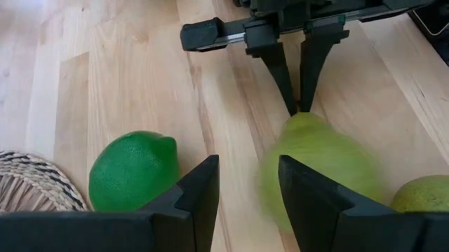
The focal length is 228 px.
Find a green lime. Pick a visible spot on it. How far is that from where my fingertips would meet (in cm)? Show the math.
Where the fingertips would meet: pixel (247, 168), depth: about 11.0 cm
Green lime: pixel (134, 170), depth: about 17.3 cm
Ahead = object depth - fingertip depth = 17.3 - 11.0 = 6.3 cm
Right of the fingertips: about -8.0 cm
Down from the fingertips: about 1.3 cm
Distance = sqrt(ahead^2 + right^2 + down^2) = sqrt(6.3^2 + (-8.0)^2 + 1.3^2) = 10.3 cm
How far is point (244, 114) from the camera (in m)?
0.230
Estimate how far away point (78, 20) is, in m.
0.348
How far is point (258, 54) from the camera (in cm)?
18.9
